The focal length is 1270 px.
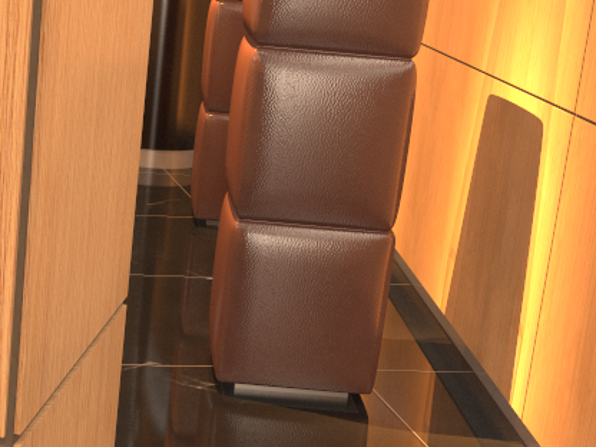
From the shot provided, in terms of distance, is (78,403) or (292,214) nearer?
(78,403)

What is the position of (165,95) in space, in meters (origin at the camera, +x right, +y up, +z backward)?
(-0.72, 0.70, -6.87)

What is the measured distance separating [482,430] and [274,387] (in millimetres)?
602

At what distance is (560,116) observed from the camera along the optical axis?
11.2 feet

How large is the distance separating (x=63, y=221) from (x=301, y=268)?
2653 mm

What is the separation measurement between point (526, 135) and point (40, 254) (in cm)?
291

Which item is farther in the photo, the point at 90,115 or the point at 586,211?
the point at 586,211

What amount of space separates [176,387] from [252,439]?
393 mm

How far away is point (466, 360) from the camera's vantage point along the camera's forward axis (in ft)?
14.1

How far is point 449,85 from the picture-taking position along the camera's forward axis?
4643 millimetres

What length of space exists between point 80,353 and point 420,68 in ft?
13.6

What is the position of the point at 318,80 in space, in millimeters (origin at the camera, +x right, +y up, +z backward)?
(54, 388, -3503)

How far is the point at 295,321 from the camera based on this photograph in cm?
365

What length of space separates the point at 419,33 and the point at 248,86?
0.48m

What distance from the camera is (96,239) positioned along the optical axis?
3.65ft

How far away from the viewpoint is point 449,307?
4357 mm

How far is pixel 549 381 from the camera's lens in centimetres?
332

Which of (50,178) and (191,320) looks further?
(191,320)

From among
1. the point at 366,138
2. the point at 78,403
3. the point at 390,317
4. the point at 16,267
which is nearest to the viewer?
the point at 16,267

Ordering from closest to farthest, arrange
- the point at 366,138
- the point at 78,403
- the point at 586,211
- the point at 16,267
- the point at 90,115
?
the point at 16,267
the point at 90,115
the point at 78,403
the point at 586,211
the point at 366,138

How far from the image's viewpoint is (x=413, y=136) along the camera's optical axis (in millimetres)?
5145

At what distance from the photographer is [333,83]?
3509mm

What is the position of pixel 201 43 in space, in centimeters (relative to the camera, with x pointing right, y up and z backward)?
(-53, 98, -691)
